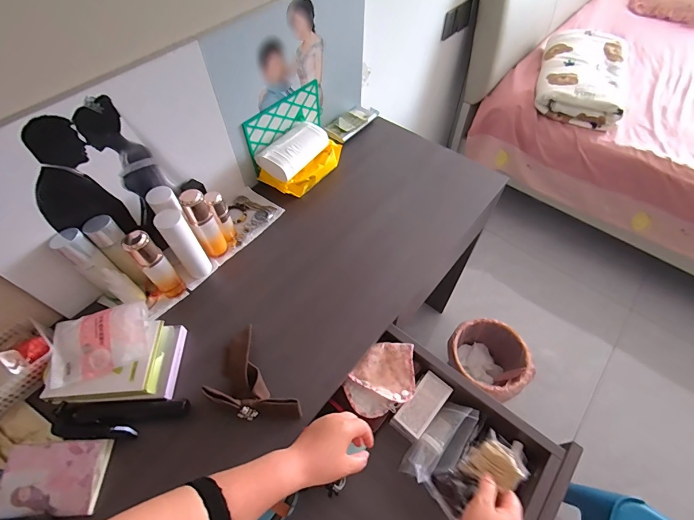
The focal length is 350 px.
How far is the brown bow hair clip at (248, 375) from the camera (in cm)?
57.5
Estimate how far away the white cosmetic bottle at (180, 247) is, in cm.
64.2
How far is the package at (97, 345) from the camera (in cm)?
57.4
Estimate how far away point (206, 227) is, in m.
0.644
